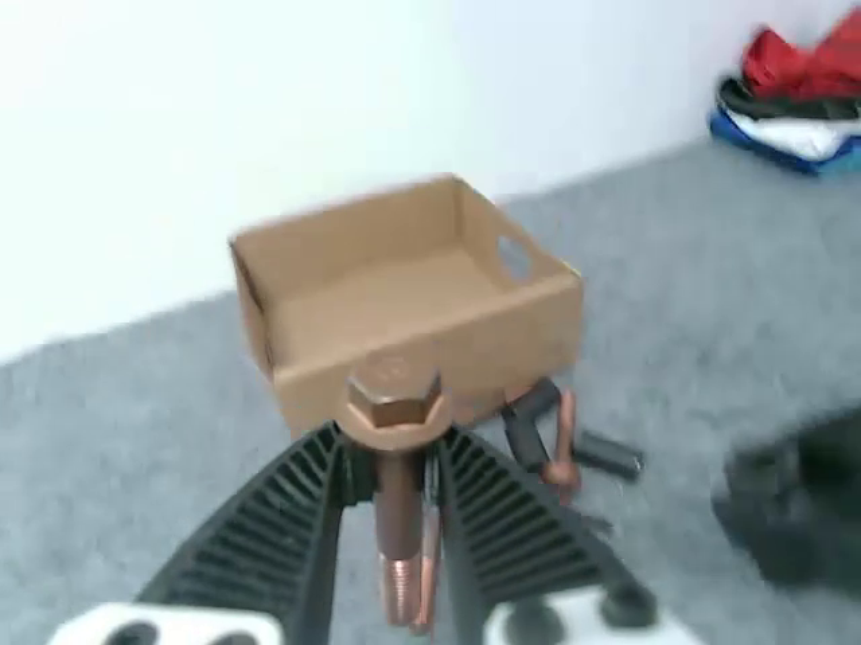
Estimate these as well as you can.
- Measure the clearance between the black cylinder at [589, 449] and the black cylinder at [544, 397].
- Approximately 0.028 metres.
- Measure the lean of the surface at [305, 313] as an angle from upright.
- Approximately 89 degrees.
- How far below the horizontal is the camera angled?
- Approximately 36 degrees.
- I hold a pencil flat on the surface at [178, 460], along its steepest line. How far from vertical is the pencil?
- Approximately 90 degrees.
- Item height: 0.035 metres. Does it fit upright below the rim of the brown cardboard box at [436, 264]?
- Yes.
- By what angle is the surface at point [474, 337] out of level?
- Approximately 90 degrees.
